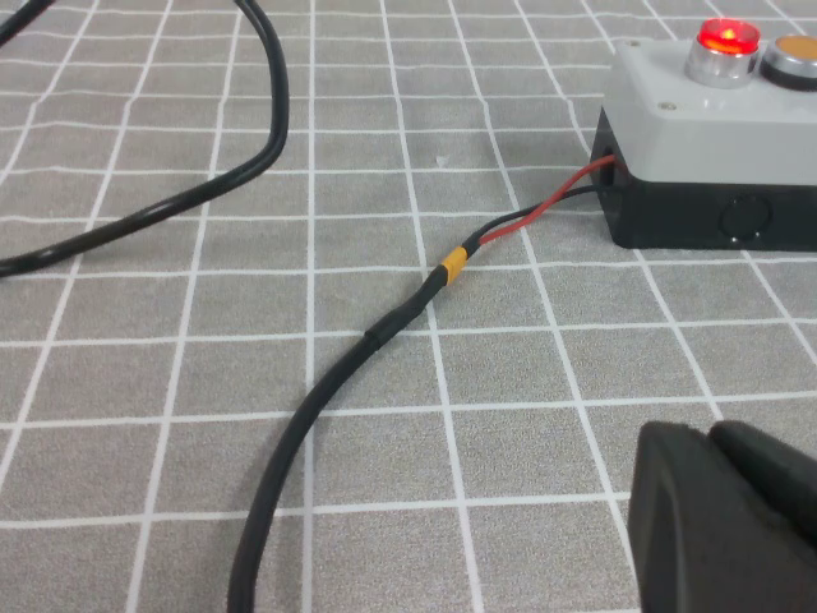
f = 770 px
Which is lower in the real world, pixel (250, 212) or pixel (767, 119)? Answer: pixel (250, 212)
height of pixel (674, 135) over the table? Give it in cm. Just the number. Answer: 5.7
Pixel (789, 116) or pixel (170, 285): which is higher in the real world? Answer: pixel (789, 116)
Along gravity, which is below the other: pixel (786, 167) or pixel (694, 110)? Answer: pixel (786, 167)
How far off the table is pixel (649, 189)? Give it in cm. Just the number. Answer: 3.1
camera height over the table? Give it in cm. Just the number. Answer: 21.0
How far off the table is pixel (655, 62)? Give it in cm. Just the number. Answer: 6.6
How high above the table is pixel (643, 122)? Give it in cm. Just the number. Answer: 5.8
